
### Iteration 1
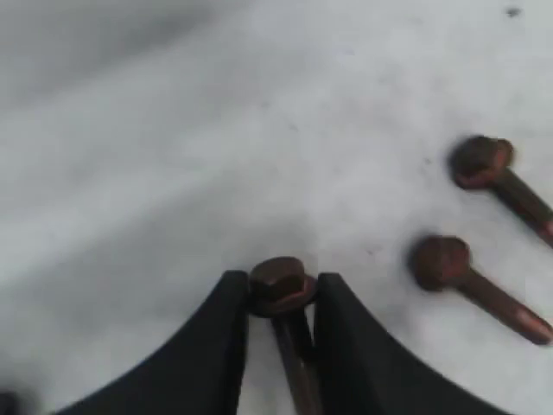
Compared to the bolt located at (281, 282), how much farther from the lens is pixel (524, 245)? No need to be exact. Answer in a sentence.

The depth of pixel (524, 245) exceeds that of the bolt located at (281, 282) by 0.05 m.


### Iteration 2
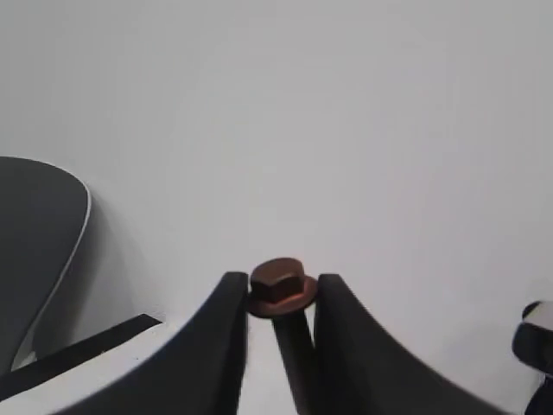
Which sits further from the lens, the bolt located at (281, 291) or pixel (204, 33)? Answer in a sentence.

From the camera's viewpoint, the farther of pixel (204, 33) and the bolt located at (281, 291) is pixel (204, 33).

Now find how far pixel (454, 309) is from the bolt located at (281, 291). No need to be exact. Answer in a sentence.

From the bolt located at (281, 291) to pixel (454, 309) it is 0.63 m.

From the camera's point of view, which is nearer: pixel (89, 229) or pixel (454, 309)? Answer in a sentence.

Of pixel (89, 229) and pixel (454, 309), the shallower in depth is pixel (454, 309).

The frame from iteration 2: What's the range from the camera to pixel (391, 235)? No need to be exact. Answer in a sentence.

Pixel (391, 235) sits 0.69 m from the camera.

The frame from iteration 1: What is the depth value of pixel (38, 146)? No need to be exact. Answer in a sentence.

The depth of pixel (38, 146) is 0.11 m.

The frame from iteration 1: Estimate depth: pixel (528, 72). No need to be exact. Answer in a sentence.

Measured from the camera, pixel (528, 72) is 0.15 m away.

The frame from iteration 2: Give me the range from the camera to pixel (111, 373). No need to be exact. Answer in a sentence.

Seen from the camera, pixel (111, 373) lies at a depth of 0.71 m.

